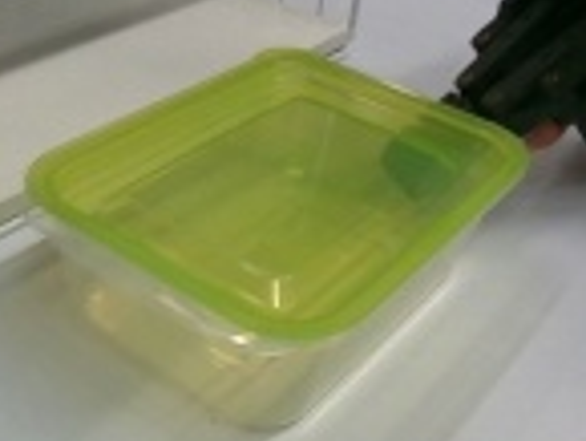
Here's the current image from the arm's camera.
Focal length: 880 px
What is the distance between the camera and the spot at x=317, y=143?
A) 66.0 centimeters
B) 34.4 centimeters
B)
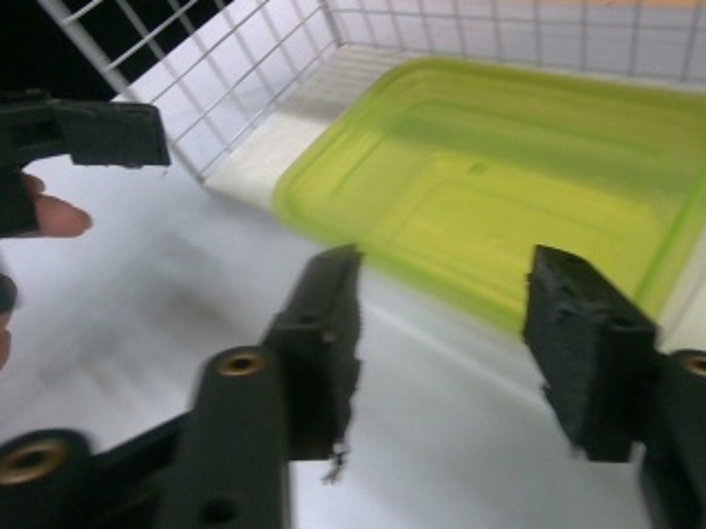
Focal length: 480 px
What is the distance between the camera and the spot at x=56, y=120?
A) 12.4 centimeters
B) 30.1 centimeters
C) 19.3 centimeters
C)
